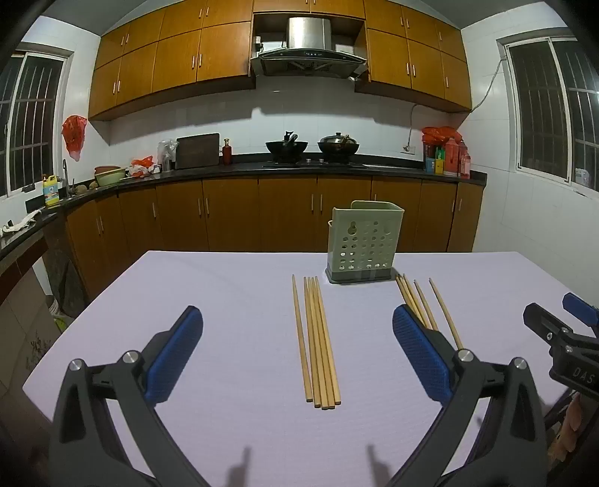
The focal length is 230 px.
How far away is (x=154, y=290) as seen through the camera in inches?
15.23

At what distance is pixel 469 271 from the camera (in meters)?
0.461

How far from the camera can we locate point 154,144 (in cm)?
177.4

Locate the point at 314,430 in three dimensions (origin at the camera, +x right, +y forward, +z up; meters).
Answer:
(0.016, 0.172, -0.185)

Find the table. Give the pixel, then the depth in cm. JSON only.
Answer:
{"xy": [232, 284], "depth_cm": 42.7}

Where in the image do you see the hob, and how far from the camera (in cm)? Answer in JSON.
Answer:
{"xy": [315, 164], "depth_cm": 160.3}

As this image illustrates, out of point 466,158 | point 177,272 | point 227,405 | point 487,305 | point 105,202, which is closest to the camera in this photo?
point 227,405

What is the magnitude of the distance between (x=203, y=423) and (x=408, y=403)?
0.222 meters

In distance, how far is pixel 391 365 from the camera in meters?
0.248

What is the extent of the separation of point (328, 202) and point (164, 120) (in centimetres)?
176.4

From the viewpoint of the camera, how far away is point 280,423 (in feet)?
0.594

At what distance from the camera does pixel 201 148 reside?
71.03 inches

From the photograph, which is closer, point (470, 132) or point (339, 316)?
point (339, 316)

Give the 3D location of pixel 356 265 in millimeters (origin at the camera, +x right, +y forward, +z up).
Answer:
(110, 429, -40)

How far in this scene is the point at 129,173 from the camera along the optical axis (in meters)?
1.742

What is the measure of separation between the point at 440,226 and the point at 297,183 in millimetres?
1244

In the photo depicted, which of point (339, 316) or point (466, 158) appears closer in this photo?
point (339, 316)

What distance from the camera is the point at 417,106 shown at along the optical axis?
1808 millimetres

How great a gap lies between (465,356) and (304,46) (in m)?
2.035
